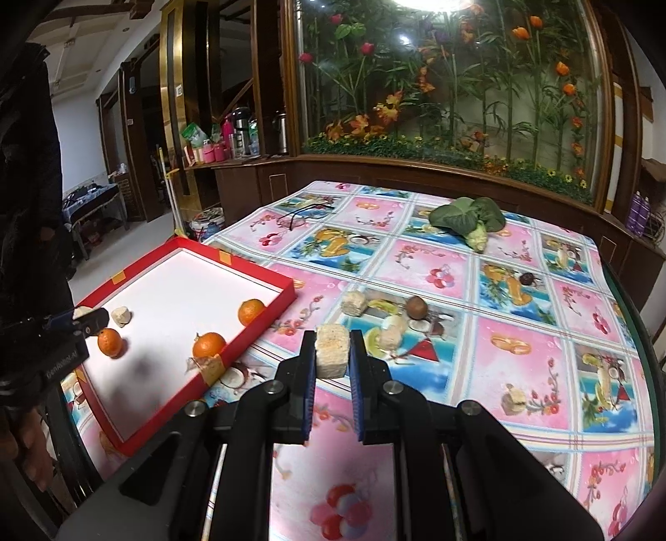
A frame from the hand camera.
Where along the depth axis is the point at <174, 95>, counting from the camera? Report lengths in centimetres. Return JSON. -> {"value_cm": 143.7}
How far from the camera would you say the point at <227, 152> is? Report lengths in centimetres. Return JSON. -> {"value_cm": 162.4}
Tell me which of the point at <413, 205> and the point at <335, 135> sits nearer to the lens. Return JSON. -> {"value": "point at <413, 205>"}
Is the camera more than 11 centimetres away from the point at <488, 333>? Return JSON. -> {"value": true}
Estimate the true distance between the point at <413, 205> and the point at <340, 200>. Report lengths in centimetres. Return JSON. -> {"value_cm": 17.0}
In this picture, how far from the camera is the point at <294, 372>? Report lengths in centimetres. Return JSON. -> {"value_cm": 8.8}
